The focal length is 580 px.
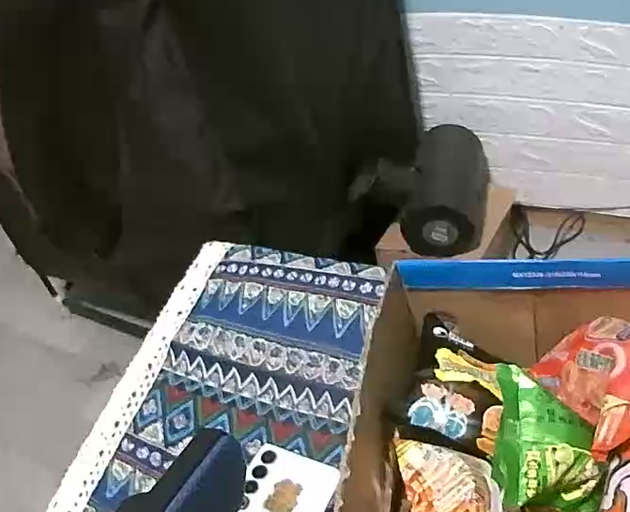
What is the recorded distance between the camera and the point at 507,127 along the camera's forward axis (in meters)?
0.944

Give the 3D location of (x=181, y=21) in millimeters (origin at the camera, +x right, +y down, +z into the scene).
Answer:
(-135, -213, 499)

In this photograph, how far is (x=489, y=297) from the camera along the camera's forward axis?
1.267ft

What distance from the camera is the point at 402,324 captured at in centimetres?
39.7

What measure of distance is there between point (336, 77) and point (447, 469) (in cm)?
57.5

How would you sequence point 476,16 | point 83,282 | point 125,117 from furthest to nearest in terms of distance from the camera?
point 83,282 > point 476,16 > point 125,117

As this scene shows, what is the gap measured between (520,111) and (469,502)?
789 mm

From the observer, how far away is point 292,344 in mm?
493

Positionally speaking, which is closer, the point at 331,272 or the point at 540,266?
the point at 540,266

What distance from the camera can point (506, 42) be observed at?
0.841 meters

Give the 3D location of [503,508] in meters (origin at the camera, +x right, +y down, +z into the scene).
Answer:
(0.096, 0.138, 0.279)

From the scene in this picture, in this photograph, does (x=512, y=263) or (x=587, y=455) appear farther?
(x=512, y=263)

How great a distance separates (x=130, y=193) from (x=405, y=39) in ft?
1.657

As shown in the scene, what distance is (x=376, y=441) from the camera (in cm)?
32.7

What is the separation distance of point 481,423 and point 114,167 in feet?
1.607

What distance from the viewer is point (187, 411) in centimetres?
47.9

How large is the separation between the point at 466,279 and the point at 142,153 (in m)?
0.387

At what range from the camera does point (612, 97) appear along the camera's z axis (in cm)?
81.3

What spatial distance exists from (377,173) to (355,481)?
0.647 metres

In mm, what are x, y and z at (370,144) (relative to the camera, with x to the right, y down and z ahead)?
(81, -169, 869)

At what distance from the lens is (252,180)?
648mm

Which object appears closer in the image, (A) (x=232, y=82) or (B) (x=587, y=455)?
(B) (x=587, y=455)

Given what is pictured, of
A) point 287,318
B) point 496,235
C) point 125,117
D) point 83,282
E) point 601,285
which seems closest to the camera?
point 601,285
